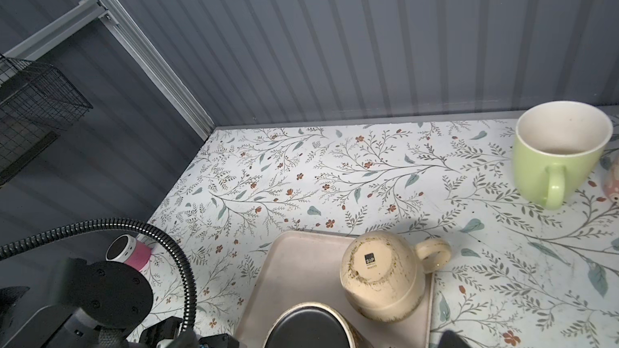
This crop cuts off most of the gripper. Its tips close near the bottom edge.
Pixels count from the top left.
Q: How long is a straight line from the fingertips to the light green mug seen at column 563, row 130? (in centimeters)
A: 40.1
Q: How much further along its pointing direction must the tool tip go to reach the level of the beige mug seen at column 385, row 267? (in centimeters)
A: 16.8
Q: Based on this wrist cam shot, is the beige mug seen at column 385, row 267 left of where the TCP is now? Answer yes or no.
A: No
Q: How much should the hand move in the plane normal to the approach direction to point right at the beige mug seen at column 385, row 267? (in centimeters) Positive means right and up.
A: (6.8, -11.3)
